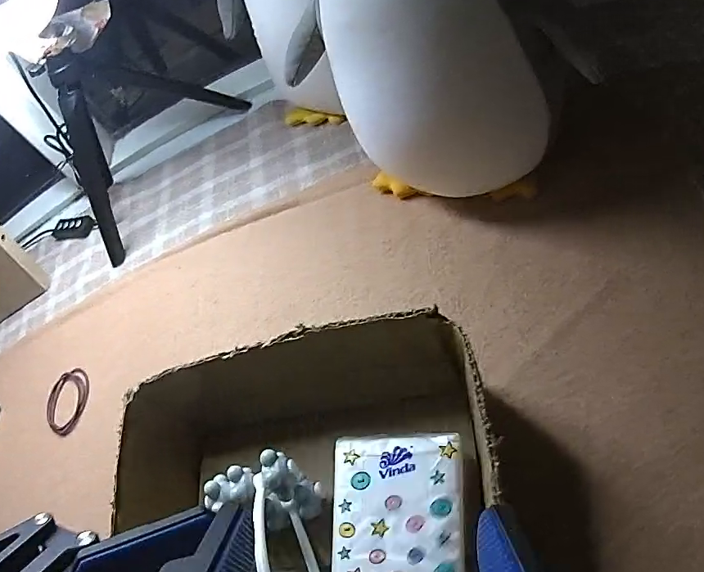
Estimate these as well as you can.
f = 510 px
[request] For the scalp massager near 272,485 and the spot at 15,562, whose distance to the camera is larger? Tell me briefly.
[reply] The scalp massager near 272,485.
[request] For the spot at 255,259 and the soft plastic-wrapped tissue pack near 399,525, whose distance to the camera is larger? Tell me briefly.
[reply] The spot at 255,259.
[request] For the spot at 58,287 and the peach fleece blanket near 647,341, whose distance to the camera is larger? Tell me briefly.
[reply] The spot at 58,287.
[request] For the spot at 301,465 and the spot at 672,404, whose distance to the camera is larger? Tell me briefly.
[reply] The spot at 301,465.
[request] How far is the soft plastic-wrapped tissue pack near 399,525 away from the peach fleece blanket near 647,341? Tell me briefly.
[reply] Around 14.8cm, point to point.
